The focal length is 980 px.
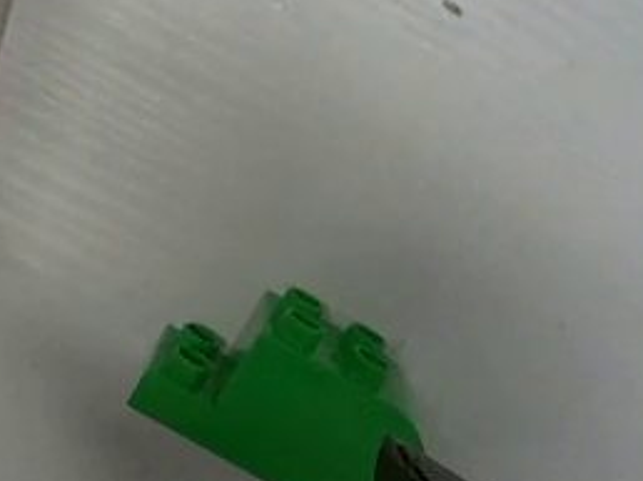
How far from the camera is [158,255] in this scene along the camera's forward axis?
0.224 metres

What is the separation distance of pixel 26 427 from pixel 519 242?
12.5 cm

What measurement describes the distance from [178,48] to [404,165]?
0.055m

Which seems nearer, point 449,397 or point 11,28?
point 11,28

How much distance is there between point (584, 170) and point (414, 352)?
2.08 inches

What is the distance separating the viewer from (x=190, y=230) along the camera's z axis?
0.222m

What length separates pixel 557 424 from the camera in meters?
0.233

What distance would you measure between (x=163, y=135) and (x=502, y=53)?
7.3 centimetres

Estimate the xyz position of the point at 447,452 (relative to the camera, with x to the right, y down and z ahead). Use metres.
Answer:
(0.030, 0.050, 0.236)

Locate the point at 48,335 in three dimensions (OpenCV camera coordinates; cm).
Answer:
(-6.5, 2.2, 22.8)

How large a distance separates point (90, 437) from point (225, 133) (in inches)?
3.23

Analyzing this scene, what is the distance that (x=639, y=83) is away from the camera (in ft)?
0.707

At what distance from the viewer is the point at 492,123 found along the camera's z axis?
217mm

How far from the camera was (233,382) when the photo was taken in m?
0.198

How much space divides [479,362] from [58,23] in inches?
4.75

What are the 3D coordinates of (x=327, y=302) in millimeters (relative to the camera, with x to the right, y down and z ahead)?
(1, 14, 227)

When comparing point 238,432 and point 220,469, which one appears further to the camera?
point 220,469

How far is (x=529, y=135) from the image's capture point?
21.8 centimetres

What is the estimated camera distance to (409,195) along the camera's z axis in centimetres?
22.1

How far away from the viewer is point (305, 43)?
21.3cm

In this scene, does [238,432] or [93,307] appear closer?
[238,432]
